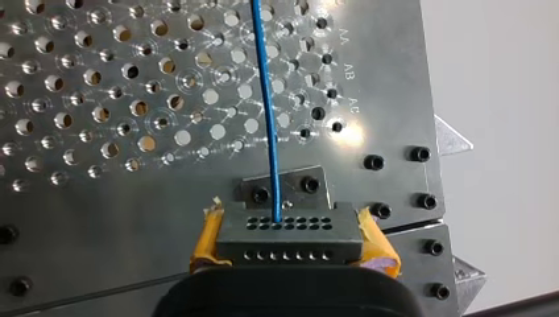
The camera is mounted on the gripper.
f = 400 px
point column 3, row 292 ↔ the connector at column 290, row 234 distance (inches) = 8
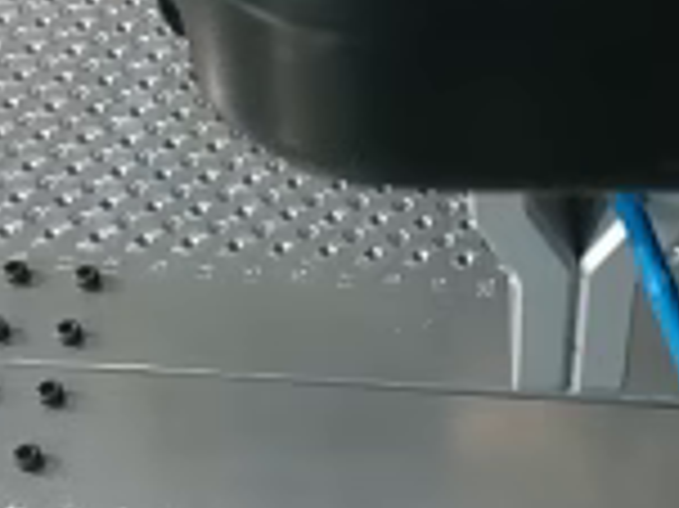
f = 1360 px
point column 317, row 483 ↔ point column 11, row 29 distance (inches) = 12
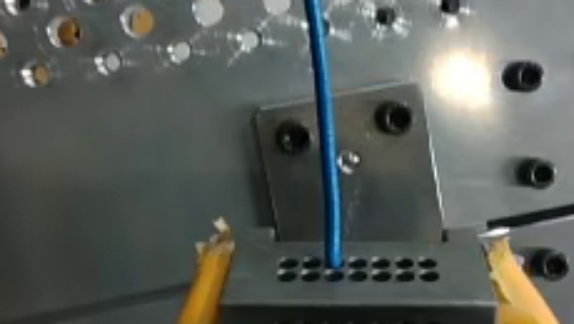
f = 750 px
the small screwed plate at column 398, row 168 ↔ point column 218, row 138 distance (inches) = 2
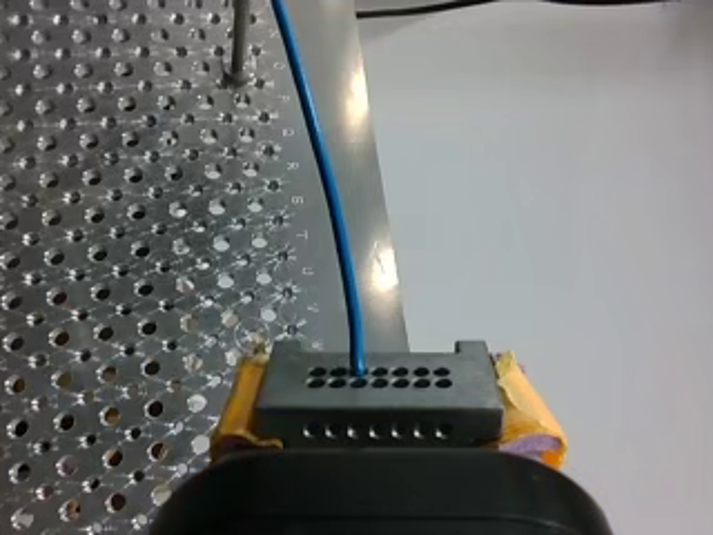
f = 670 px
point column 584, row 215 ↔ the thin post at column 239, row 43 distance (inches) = 38
